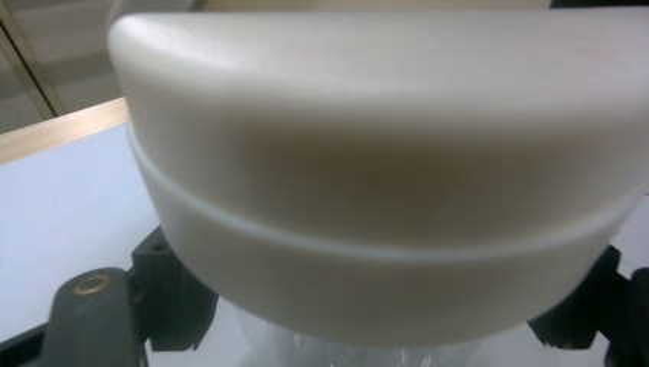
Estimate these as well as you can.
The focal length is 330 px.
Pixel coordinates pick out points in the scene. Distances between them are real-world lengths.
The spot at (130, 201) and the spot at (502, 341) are 8 in apart.
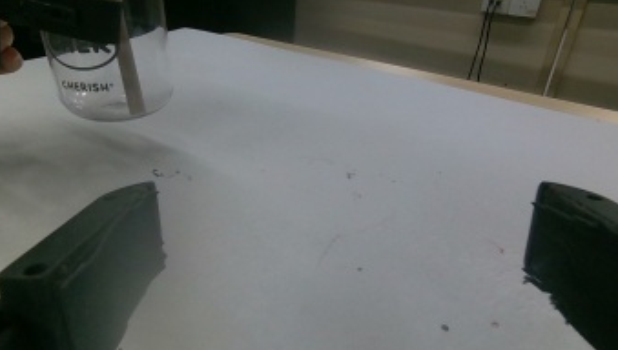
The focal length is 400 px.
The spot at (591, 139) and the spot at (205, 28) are 37 in apart.
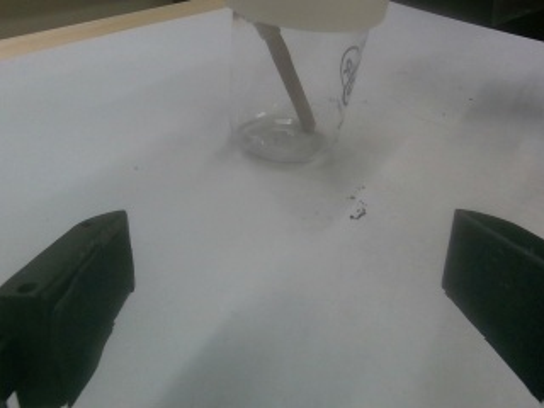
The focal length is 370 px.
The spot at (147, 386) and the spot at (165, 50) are 12 in apart.
